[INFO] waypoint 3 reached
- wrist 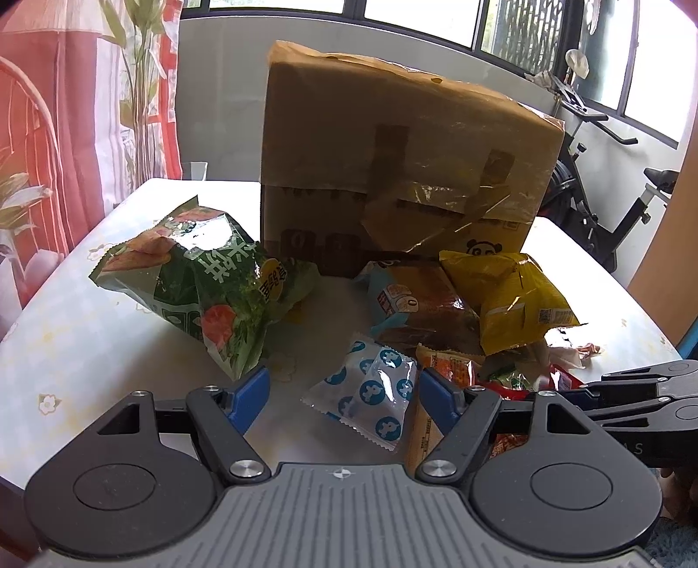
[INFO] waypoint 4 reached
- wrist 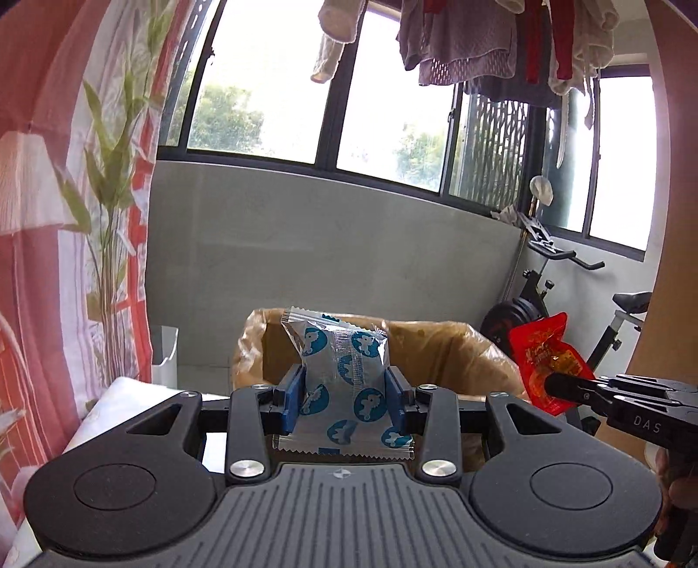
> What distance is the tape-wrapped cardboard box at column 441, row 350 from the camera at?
0.453 metres.
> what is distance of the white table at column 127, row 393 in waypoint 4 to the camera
0.485 metres.
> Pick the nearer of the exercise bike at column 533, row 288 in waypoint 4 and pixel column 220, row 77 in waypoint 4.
Pixel column 220, row 77 in waypoint 4.
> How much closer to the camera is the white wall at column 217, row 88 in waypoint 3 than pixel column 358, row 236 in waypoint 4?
0.429 metres.
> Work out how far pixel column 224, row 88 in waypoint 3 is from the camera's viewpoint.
1.175 metres.
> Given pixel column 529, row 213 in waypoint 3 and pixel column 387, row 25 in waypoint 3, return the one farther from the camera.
Pixel column 387, row 25 in waypoint 3.
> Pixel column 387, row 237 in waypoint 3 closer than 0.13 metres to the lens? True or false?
False.
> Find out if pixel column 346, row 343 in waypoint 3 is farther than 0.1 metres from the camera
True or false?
True.
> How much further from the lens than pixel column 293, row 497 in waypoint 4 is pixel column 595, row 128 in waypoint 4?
1.381 metres.
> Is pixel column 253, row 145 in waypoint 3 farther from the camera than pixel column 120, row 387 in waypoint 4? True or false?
True.
